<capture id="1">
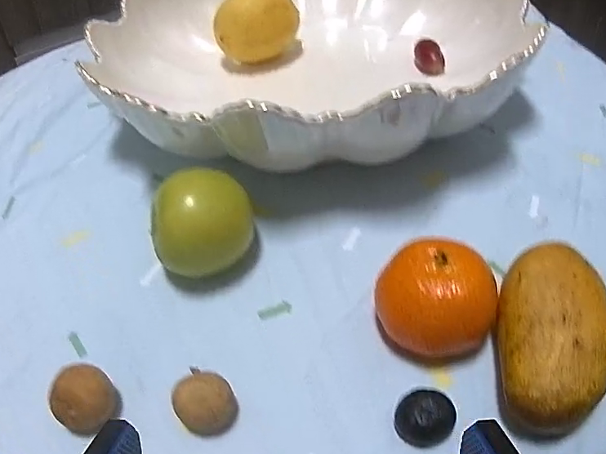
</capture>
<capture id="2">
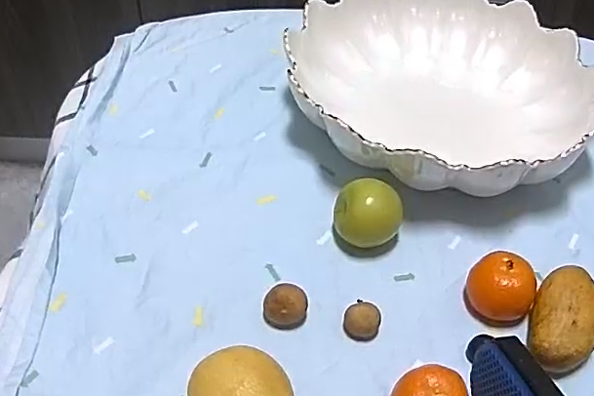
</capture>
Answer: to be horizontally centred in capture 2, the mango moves left.
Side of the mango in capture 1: right.
